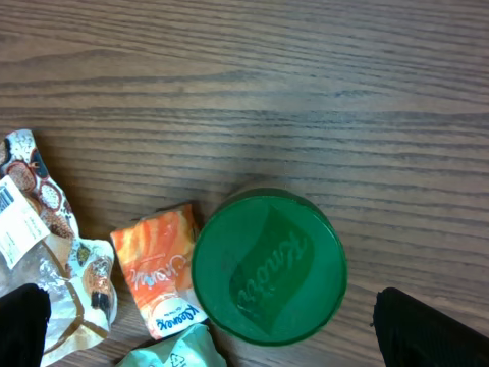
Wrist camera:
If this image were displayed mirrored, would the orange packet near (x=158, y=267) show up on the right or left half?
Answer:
Right.
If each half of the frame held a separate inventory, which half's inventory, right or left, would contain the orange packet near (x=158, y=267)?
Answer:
Left.
